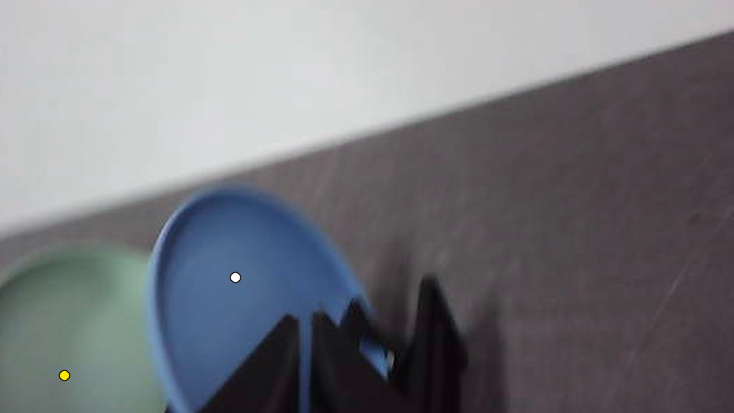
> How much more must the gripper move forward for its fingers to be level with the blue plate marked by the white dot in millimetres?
approximately 242 millimetres
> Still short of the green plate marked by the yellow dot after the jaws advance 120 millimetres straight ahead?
yes
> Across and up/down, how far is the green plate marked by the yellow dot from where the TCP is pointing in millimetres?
166 millimetres left, then 209 millimetres down
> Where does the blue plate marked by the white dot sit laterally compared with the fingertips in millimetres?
42 millimetres left
